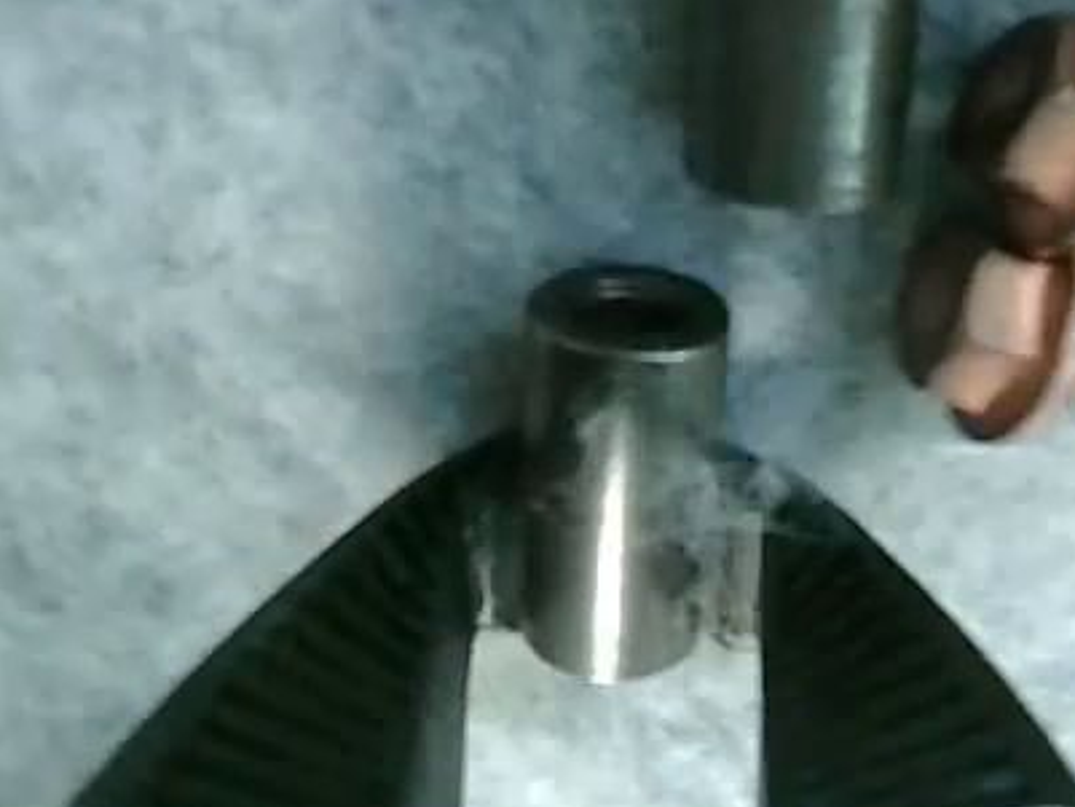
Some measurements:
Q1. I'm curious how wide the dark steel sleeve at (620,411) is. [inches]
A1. Approximately 0.6 in

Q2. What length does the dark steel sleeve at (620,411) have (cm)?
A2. Approximately 3.6 cm

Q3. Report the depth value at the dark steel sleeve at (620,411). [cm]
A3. Approximately 9.6 cm

